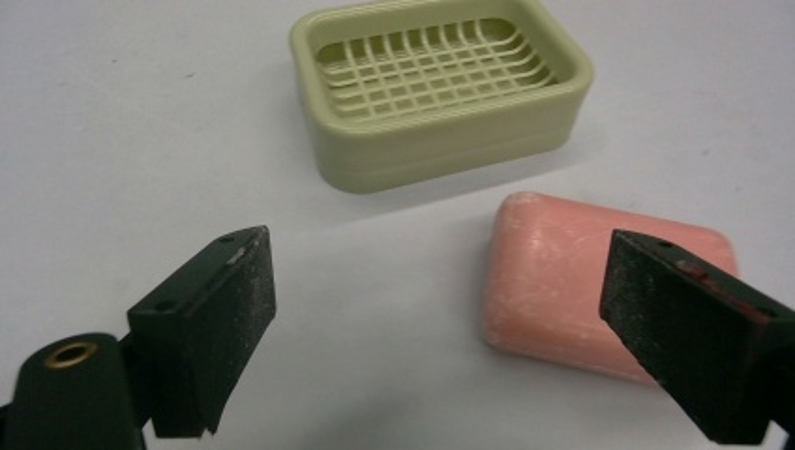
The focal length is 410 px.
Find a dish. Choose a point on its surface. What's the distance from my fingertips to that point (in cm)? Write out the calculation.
Where the fingertips would meet: pixel (432, 252), depth ≈ 11.4 cm
Dish: pixel (441, 90), depth ≈ 18.5 cm
Forward = object depth − fingertip depth = 18.5 − 11.4 = 7.1 cm
Right of the fingertips ≈ 1.0 cm
Down from the fingertips ≈ -6.8 cm
Straight-line distance = √(forward² + right² + down²) = √(7.1² + 1.0² + (-6.8)²) = 9.9 cm
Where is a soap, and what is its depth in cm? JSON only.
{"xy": [572, 282], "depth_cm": 12.4}
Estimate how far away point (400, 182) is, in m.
0.17
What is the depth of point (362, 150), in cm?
15.4
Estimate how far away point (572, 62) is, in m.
0.17
